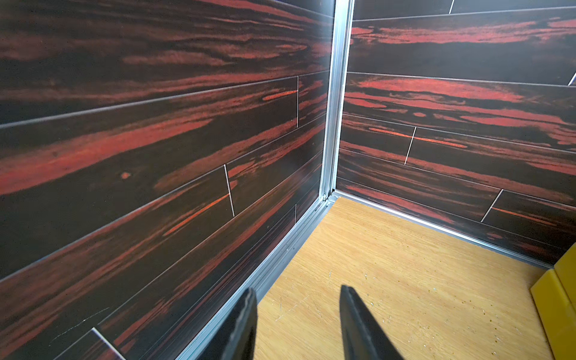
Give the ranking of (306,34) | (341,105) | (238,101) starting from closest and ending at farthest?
(238,101)
(306,34)
(341,105)

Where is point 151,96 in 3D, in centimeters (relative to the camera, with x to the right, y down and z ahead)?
(-16.0, -9.0, 22.5)

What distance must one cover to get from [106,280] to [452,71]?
2.294ft

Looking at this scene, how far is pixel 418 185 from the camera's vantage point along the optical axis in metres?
0.597

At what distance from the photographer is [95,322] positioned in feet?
0.792

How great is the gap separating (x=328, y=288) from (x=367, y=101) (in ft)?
1.541

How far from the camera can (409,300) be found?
16.72 inches

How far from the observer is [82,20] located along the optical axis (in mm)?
170

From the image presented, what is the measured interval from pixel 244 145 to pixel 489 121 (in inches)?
20.93

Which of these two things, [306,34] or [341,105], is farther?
[341,105]

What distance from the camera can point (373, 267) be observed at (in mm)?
487

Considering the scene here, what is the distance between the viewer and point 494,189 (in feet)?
1.636

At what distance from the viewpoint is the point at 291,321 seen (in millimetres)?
390

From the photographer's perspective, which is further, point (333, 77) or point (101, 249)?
point (333, 77)

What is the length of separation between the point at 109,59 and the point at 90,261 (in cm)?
19.8

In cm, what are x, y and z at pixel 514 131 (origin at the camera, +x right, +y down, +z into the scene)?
(46.9, -10.3, 43.0)

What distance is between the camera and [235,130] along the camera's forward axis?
0.339 m
